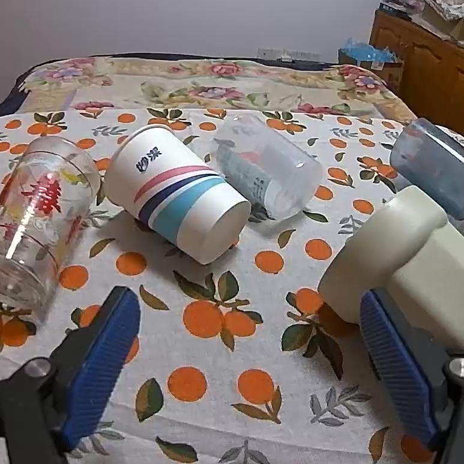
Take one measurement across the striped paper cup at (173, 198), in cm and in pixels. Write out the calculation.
True size ≈ 5.6 cm
Edge pixels: (148, 228), (205, 163)
Size in pixels = √((205 − 148)² + (228 − 163)²) = 86 px
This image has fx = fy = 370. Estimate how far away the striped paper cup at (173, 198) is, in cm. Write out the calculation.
Depth = focal length × true size ÷ size in pixels = 370 × 5.6 ÷ 86 = 24.1 cm
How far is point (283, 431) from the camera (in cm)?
16.3
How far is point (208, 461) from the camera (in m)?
0.145
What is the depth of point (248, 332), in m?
0.211
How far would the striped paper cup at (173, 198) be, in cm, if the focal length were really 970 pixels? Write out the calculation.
Depth = focal length × true size ÷ size in pixels = 970 × 5.6 ÷ 86 = 63.2 cm
